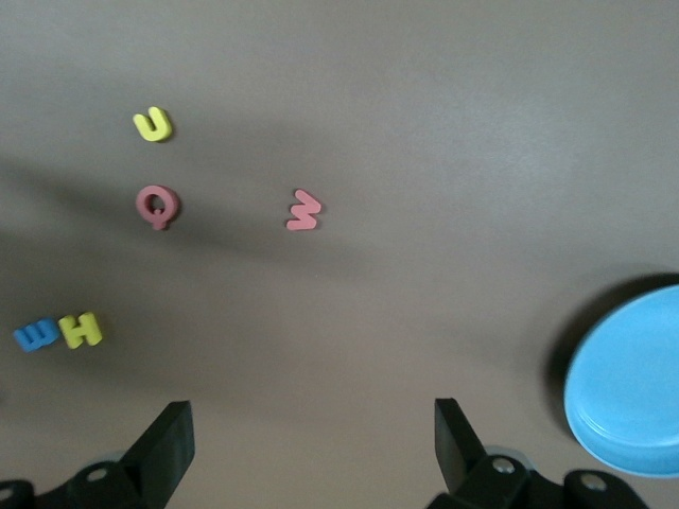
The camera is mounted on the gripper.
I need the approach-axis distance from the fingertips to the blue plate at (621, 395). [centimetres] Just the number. 21.1
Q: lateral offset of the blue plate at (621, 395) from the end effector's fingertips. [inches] right by 11.0
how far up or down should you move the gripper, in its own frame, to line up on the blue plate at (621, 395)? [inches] down by 3.8
